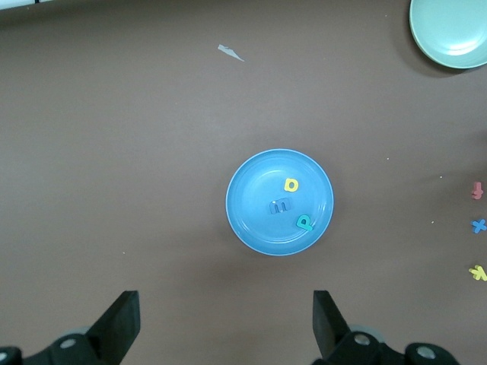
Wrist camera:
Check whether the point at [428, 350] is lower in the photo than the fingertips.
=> Yes
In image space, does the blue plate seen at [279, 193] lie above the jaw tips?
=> Yes
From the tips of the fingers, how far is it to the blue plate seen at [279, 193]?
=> About 0.399 meters
